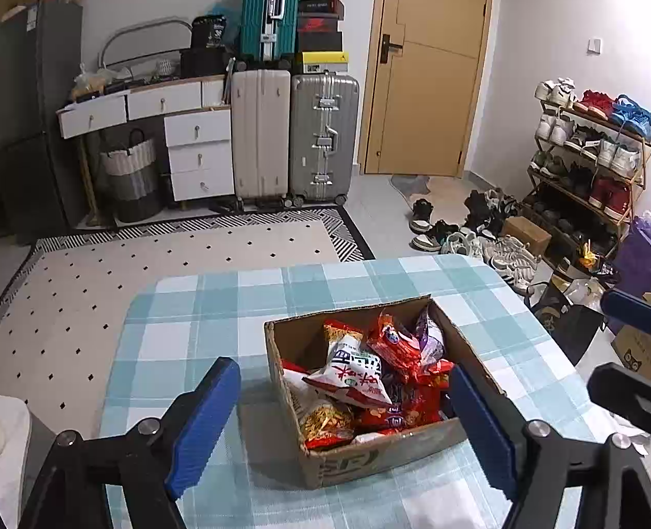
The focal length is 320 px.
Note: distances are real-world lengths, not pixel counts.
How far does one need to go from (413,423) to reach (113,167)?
68.77 inches

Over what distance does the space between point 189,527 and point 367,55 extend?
229.7 centimetres

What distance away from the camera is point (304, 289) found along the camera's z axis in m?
0.520

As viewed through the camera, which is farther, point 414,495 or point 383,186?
point 383,186

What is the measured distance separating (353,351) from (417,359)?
0.214ft

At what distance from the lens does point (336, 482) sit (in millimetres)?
263

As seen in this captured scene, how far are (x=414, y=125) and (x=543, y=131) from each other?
3.404 ft

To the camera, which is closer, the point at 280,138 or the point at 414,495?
the point at 414,495

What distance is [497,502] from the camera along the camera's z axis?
0.766ft

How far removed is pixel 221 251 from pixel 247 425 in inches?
45.52

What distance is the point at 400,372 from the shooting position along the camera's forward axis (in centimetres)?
30.0

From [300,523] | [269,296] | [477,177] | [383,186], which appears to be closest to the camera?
[300,523]

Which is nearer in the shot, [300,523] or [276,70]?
[300,523]

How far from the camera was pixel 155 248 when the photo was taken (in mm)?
1380

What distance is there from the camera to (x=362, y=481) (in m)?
0.270

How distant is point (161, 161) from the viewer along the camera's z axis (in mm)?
1581

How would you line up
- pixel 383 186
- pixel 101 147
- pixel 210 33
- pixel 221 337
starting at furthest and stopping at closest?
pixel 383 186
pixel 101 147
pixel 210 33
pixel 221 337

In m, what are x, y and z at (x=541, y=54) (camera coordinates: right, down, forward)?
(1.422, -1.457, 1.417)

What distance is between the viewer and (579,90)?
1181 millimetres

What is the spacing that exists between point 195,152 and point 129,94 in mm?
493

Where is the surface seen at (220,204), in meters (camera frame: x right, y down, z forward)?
(-0.586, -0.337, 1.687)

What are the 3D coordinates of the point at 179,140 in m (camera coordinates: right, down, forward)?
(-0.740, -0.626, 1.395)

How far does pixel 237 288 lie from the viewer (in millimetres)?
512
